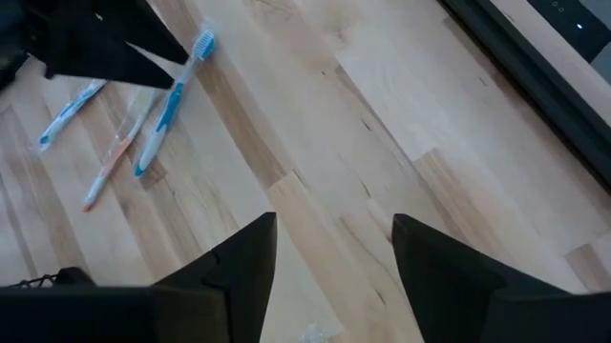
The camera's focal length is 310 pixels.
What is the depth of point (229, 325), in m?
0.06
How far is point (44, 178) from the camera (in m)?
0.42
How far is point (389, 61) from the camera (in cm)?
27.4
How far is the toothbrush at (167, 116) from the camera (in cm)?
35.2
